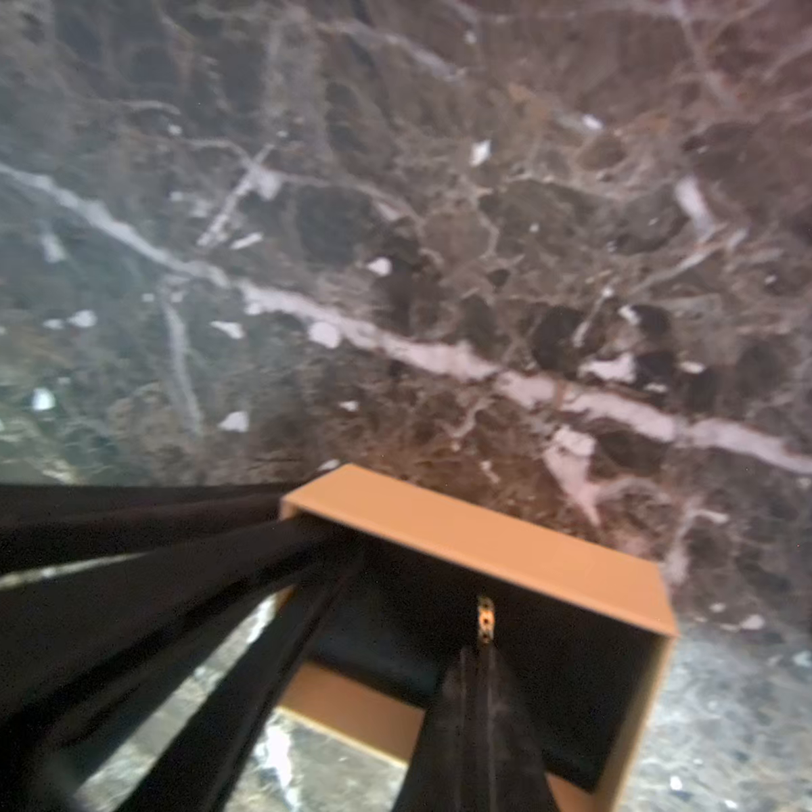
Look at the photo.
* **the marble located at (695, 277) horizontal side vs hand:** Right
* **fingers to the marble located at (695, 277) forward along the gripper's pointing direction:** 0.03m
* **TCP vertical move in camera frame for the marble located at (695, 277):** Up
